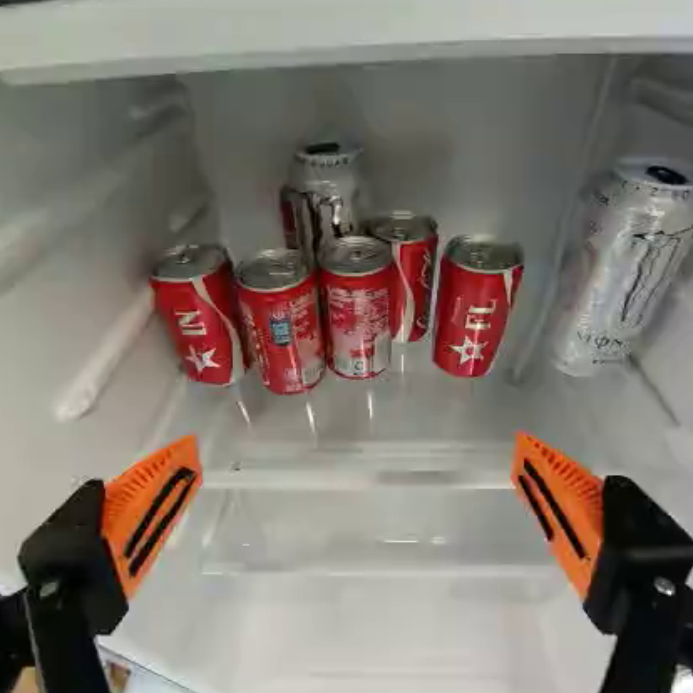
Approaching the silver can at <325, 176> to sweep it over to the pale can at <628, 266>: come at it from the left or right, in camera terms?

left

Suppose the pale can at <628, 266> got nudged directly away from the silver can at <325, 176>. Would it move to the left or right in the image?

right

